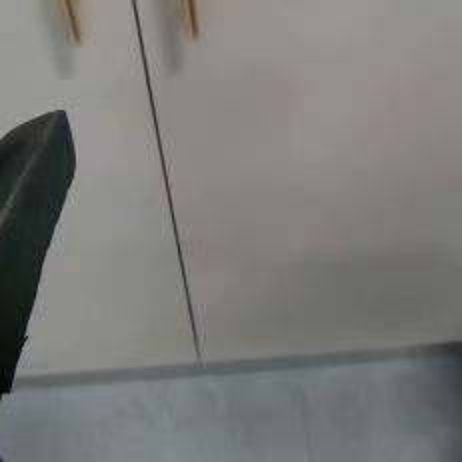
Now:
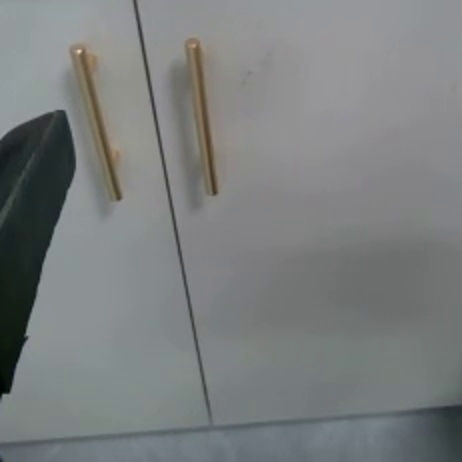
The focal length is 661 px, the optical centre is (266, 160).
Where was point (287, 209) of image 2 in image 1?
[282, 71]
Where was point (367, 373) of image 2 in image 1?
[375, 298]
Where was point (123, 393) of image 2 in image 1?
[98, 318]
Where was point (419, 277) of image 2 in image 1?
[436, 171]
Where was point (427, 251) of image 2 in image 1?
[446, 135]
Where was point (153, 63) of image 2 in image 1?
out of view
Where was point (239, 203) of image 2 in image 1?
[225, 62]
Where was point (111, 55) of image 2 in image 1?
out of view
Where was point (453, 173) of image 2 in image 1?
out of view
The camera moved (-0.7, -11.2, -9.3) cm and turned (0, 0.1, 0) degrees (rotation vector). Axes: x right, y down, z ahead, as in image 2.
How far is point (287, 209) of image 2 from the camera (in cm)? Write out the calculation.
In image 1: (282, 71)
Lens distortion: small
Corrected for the turn = (282, 71) rotated by (0, -0.1, 0) degrees = (281, 71)
Disparity in y = 71 - 209 = -138 px
Pixels from centre = 71 - 160 = -89 px
Depth = (focal length * move down - pixels from centre * move ahead) / disparity = (661 * (-11.2) - (-89) * (-9.3)) / (-138) = (-7403.2 - 827.7) / (-138) = -8230.9 / (-138) = 59.6 cm
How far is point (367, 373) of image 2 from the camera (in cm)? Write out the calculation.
In image 1: (375, 298)
Lens distortion: small
Corrected for the turn = (375, 298) rotated by (0, -0.1, 0) degrees = (374, 298)
Disparity in y = 298 - 373 = -75 px
Pixels from centre = 298 - 160 = 138 px
Depth = (focal length * move down - pixels from centre * move ahead) / disparity = (661 * (-11.2) - 138 * (-9.3)) / (-75) = (-7403.2 - (-1283.4)) / (-75) = -6119.8 / (-75) = 81.6 cm
